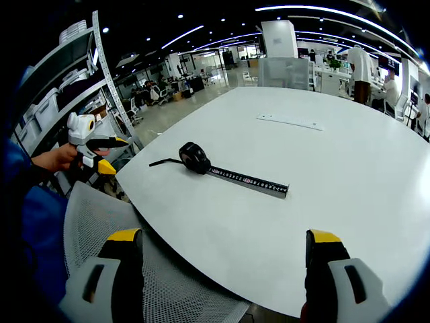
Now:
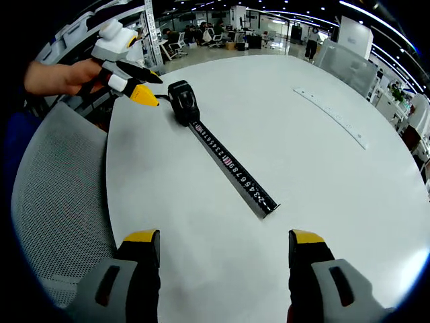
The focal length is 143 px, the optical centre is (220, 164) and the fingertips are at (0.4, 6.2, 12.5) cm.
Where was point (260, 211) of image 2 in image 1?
[281, 194]
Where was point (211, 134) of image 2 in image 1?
[227, 170]
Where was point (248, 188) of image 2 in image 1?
[268, 187]
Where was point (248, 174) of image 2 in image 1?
[263, 180]
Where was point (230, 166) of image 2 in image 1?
[251, 182]
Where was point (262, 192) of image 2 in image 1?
[276, 185]
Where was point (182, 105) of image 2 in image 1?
[199, 160]
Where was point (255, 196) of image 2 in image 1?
[274, 189]
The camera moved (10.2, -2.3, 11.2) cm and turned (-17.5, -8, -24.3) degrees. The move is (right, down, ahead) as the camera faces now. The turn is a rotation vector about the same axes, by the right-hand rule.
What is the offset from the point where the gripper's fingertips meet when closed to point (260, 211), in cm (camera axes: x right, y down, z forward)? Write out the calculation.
Same point in image 1: (281, 194)
Lens distortion: too large to triangulate
Depth ≈ 18.0 cm
Right of the camera ≈ 5.3 cm
Down from the camera ≈ 6.3 cm
From the fingertips = (right, down, depth) - fingertips = (5.3, 6.3, 18.0) - (0.4, 6.2, 12.5) = (4.9, 0.1, 5.5) cm
Between the fingers? no
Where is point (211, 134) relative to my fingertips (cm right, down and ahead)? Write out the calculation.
Same point in image 1: (227, 170)
Lens distortion: small
Corrected for the turn = (227, 170) rotated by (17.5, 8, 24.3) degrees = (254, 133)
Shift in x = 254 - 211 = 43 px
Pixels from centre = 254 - 220 = 34 px
Depth = (focal length · move right - pixels from centre · move ahead) / shift = (143 · 10.2 - 34 · 11.2) / 43 = (1458.6 - 380.8) / 43 = 1077.8 / 43 = 25.1 cm
Right of the camera ≈ -1.5 cm
Down from the camera ≈ -5.5 cm
From the fingertips = (right, down, depth) - fingertips = (-1.5, -5.5, 25.1) - (0.4, 6.2, 12.5) = (-1.9, -11.7, 12.6) cm
Between the fingers? no
